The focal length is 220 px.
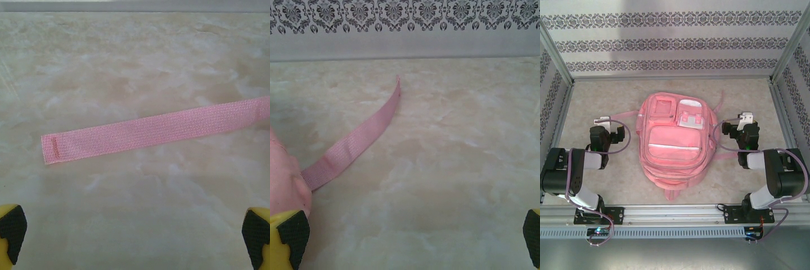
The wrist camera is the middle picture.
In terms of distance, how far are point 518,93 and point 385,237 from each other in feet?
0.888

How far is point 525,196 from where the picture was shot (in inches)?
7.79

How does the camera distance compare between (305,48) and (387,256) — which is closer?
(387,256)

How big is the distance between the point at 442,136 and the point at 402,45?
24.9 cm

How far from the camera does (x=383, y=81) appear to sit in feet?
1.157

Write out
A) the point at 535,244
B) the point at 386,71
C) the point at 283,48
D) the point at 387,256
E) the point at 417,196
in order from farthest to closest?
the point at 283,48 → the point at 386,71 → the point at 417,196 → the point at 387,256 → the point at 535,244

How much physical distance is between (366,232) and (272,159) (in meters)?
0.091

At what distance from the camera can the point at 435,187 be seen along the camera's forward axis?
0.210m

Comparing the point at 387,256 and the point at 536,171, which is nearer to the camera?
the point at 387,256

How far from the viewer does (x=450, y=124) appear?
27.4 centimetres

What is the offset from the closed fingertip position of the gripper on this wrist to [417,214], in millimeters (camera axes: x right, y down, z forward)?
(6, 32, 99)

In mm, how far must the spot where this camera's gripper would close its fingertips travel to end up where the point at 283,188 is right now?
100

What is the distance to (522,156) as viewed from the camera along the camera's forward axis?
23.2 centimetres

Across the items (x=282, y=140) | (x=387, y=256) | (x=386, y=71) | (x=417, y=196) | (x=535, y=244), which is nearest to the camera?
(x=535, y=244)

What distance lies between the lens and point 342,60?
44.4 centimetres

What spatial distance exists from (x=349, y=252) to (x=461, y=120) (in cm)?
19.0

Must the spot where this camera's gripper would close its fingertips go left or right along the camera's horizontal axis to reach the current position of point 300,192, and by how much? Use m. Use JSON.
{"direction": "left", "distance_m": 0.082}

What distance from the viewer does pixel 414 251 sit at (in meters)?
0.169

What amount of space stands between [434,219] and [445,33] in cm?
35.1

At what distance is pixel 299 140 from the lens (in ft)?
0.866

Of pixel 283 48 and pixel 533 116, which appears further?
pixel 283 48

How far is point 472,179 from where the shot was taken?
8.43 inches

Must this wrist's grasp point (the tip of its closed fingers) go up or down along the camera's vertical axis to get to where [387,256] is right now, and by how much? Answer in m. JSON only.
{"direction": "down", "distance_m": 0.056}

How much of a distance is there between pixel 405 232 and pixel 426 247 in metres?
0.020

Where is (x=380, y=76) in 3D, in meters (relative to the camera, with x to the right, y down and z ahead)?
(-0.040, -0.095, 0.365)

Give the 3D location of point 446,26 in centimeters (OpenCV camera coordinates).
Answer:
(7.6, -20.0, 40.5)

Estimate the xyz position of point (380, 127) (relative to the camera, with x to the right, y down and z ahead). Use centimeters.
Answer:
(-2.9, -0.9, 27.0)
